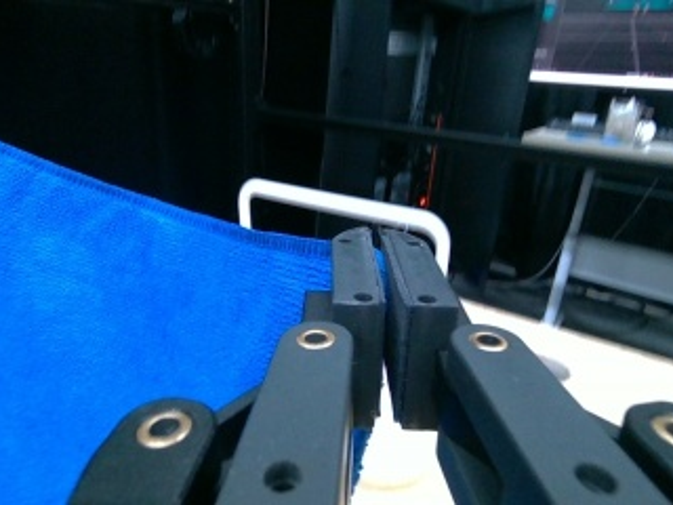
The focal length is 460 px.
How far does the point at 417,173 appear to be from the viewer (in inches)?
84.24

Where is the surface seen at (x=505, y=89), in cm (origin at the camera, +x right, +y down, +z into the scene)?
(56.9, -54.8, 152.8)

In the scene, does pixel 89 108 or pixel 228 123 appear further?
pixel 228 123

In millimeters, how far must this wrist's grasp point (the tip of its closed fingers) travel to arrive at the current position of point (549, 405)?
59

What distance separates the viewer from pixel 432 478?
0.329m

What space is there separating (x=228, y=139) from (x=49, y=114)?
0.561m

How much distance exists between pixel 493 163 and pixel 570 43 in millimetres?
430

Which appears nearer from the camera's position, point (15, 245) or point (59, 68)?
point (15, 245)

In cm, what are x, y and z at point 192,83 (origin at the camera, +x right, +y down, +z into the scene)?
(-46.6, -54.8, 147.4)

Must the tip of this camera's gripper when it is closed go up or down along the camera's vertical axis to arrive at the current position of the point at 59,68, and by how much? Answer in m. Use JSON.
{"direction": "up", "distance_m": 0.496}

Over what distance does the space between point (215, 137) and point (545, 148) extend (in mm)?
1064

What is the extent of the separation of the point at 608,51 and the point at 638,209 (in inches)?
26.04

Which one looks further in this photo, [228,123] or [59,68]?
[228,123]

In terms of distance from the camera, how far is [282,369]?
6.4 cm

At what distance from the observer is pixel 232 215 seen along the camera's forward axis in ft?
5.697

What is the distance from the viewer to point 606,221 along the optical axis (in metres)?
1.765

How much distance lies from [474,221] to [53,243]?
5.586 ft

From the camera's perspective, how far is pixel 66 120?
1254 mm

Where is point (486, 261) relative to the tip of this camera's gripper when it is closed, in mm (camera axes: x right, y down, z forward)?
(532, 27, 1532)

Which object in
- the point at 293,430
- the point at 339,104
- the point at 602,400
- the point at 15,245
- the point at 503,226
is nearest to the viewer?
the point at 293,430

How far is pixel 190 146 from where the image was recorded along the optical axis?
1533 mm

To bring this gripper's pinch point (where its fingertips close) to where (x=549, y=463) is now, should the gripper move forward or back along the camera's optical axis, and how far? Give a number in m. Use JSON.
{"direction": "back", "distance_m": 0.063}

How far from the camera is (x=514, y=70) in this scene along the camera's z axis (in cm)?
147.9

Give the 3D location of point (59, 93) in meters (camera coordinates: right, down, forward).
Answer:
(-0.746, -0.429, 1.225)

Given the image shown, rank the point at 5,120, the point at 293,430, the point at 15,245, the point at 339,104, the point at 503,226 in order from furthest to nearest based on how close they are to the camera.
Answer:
the point at 503,226, the point at 339,104, the point at 5,120, the point at 15,245, the point at 293,430

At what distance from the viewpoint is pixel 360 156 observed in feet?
5.455

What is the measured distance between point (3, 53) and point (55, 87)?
129 mm
